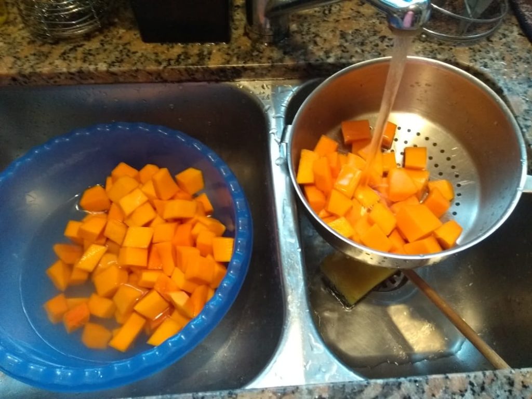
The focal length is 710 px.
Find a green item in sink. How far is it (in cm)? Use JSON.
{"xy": [352, 276], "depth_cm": 81.3}
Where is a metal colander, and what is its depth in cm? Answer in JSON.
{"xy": [434, 125], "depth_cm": 82.9}
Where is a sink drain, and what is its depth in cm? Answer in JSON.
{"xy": [392, 282], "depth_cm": 85.3}
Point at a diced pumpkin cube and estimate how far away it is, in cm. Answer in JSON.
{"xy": [416, 222], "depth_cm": 73.3}
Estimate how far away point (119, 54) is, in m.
0.81
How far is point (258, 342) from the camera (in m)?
0.79
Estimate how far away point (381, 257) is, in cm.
67.7
